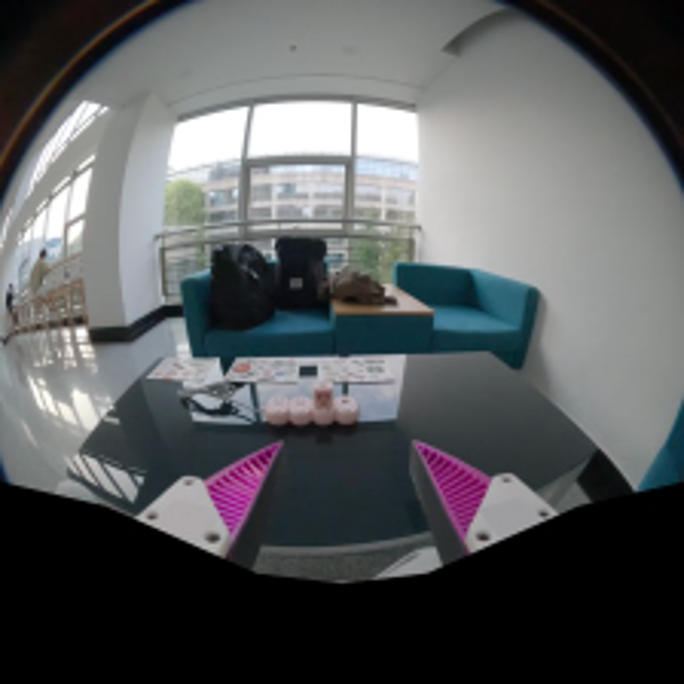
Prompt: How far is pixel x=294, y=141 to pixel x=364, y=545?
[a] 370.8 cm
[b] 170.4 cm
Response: a

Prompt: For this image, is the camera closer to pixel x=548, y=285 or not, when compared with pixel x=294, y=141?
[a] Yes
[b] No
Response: a

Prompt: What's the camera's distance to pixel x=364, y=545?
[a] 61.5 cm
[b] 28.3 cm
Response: b

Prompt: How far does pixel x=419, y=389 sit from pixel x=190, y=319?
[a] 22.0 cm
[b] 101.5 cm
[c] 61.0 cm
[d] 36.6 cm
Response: b

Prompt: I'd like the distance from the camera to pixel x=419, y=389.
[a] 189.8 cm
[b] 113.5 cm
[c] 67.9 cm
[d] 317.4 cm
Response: c

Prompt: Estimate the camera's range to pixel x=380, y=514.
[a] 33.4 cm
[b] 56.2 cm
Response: a

